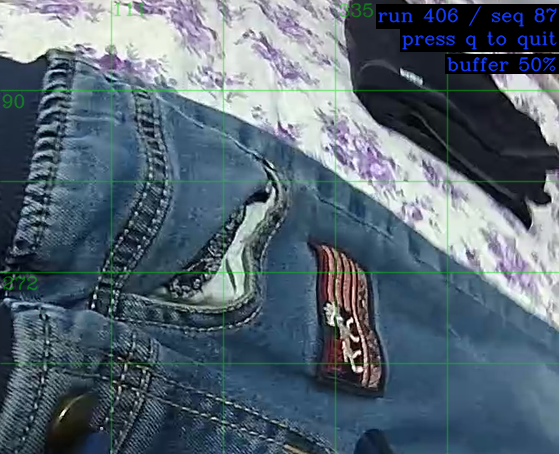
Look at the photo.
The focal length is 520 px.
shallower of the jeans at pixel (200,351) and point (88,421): point (88,421)
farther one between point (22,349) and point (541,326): point (541,326)
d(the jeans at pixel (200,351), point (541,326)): 0.261 m
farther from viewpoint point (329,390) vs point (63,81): point (329,390)
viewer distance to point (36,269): 0.113 m
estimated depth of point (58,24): 0.217 m
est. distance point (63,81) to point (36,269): 0.058 m
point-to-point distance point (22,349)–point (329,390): 0.110 m
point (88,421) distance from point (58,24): 0.197 m
